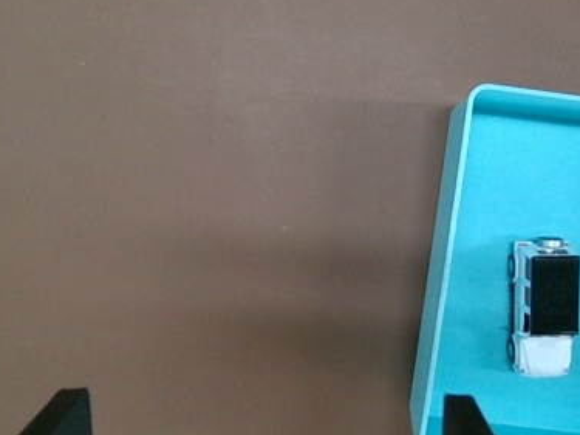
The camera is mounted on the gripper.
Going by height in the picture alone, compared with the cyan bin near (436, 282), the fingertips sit lower.
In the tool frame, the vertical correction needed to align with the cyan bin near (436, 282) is 5.7 centimetres down.
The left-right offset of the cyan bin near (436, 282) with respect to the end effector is 12.0 centimetres to the right.
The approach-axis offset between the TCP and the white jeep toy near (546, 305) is 34.2 centimetres.
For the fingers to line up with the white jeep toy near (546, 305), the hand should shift 21.7 centimetres to the right.
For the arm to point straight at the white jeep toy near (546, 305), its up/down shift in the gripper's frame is 7.9 centimetres down.
